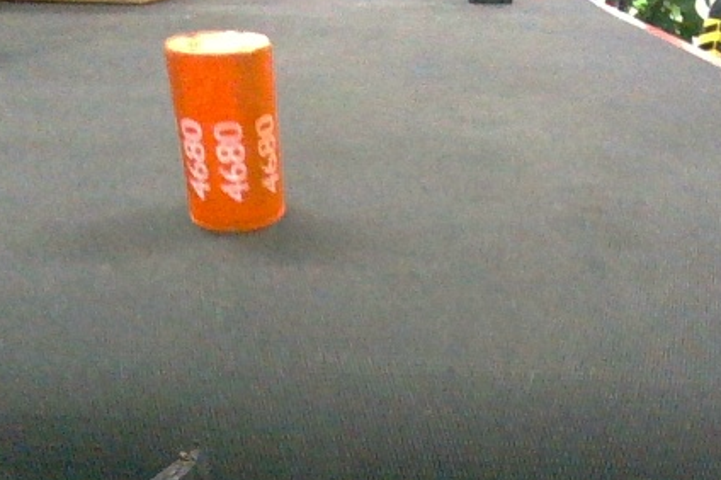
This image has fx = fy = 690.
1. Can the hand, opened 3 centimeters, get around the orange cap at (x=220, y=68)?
Nope.
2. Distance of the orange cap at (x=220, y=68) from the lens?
0.282 meters.
